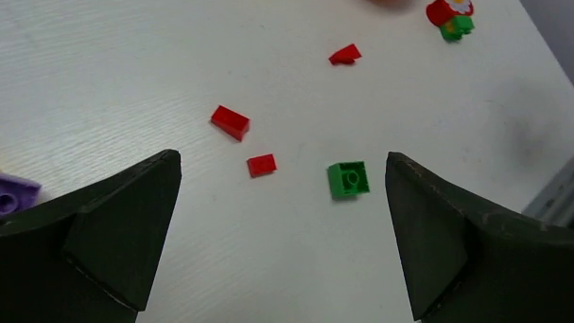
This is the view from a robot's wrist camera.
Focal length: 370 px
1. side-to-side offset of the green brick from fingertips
right: 5.9cm
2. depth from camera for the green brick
37.4cm
